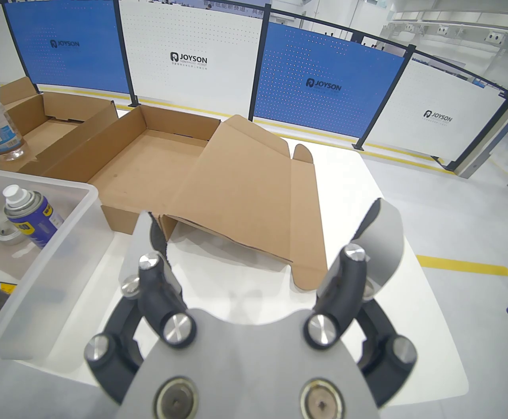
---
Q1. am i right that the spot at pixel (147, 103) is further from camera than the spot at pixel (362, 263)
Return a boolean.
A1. True

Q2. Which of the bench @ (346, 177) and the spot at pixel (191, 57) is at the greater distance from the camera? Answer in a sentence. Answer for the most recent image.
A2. The more distant is the spot at pixel (191, 57).

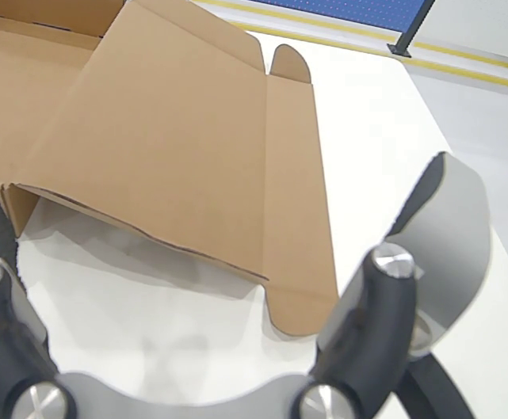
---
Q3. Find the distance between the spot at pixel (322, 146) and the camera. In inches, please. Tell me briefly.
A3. Approximately 17.7 inches.

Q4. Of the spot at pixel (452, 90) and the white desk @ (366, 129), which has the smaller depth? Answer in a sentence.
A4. The white desk @ (366, 129) is nearer.

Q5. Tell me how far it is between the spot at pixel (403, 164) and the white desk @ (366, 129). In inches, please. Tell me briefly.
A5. Estimated: 2.5 inches.

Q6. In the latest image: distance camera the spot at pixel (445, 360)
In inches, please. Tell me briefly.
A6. 13.0 inches or so.

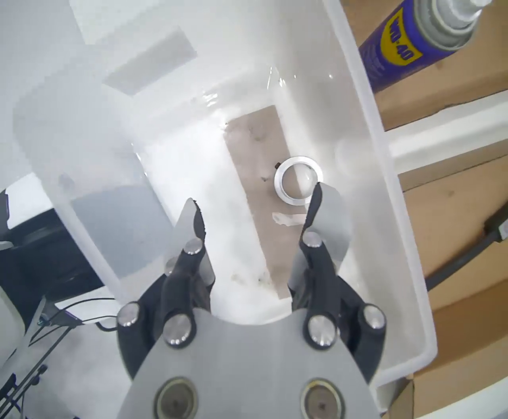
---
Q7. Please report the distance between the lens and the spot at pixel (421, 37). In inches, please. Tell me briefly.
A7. 3.8 inches or so.

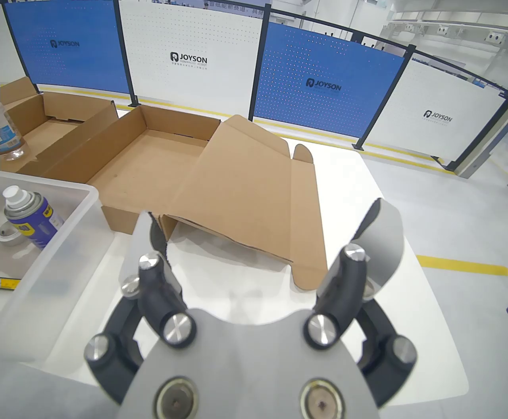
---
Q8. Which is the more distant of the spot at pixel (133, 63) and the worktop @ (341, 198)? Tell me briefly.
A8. The spot at pixel (133, 63).

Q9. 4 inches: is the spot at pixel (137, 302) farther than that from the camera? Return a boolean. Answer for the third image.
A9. False

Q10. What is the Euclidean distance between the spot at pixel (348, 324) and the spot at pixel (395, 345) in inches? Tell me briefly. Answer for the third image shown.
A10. About 6.0 inches.

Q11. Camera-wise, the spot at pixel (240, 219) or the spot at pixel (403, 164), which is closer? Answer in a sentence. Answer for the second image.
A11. The closer one is the spot at pixel (240, 219).

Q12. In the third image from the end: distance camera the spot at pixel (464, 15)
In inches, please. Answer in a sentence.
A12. It's about 92.2 inches away.

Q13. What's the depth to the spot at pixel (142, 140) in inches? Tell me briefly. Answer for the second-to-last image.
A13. About 7.6 inches.

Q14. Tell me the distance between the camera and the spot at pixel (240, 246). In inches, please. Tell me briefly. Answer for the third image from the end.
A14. 12.2 inches, roughly.

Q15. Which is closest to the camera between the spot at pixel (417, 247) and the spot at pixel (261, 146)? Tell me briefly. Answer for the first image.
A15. The spot at pixel (261, 146), it seems.

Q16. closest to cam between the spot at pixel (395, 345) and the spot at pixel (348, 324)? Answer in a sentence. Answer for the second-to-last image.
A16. The spot at pixel (348, 324) is closer.

